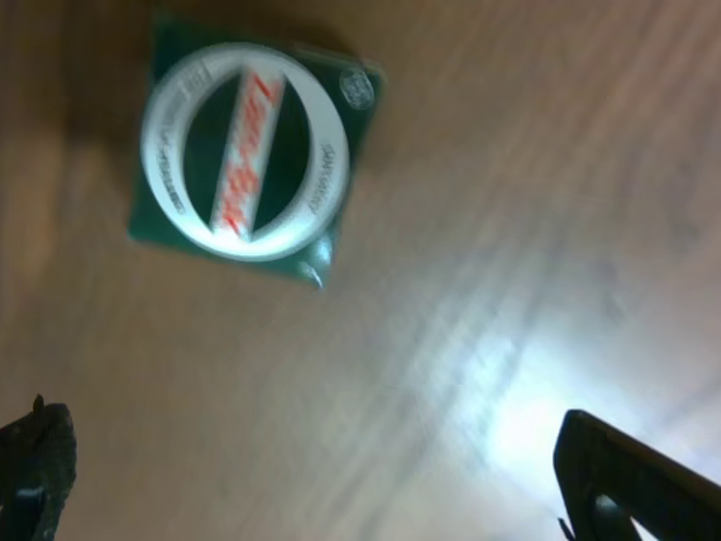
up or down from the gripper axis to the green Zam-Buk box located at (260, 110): up
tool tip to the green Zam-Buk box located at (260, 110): 8.6 centimeters
